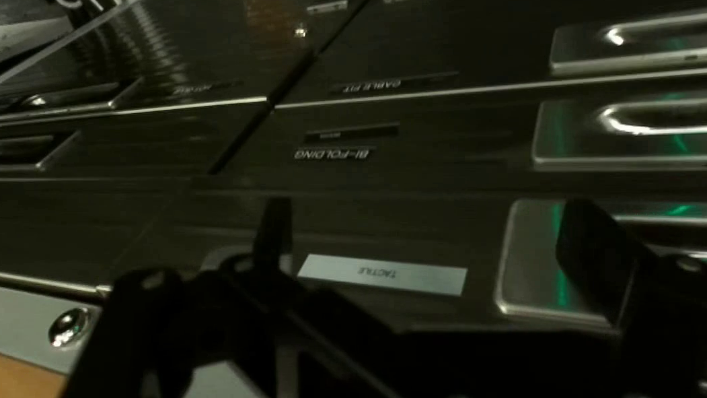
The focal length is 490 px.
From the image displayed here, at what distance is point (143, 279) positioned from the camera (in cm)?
10.6

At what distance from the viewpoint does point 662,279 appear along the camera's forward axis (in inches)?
4.38

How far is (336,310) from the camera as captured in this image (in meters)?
0.092

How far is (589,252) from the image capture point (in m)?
0.145

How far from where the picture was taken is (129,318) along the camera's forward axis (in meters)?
0.093

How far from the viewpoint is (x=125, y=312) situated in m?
0.095

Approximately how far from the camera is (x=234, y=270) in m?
0.111

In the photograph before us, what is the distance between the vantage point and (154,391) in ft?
0.268
